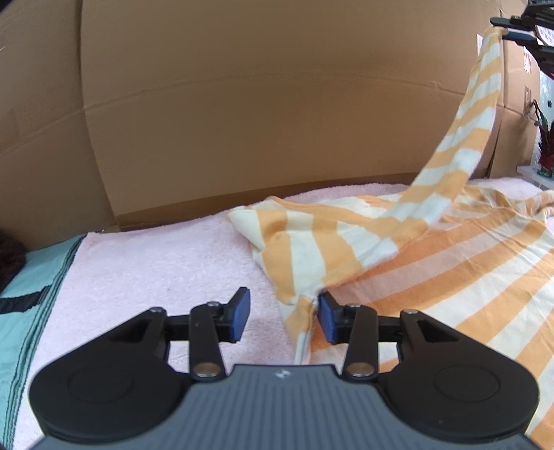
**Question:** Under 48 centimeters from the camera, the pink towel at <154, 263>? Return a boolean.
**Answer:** true

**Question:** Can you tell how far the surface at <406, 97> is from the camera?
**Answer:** 29.1 centimeters

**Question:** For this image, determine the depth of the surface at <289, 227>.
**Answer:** 22.1 centimeters

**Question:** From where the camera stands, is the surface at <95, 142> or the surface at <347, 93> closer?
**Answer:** the surface at <95, 142>

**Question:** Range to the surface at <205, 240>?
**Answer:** 26.2 centimeters

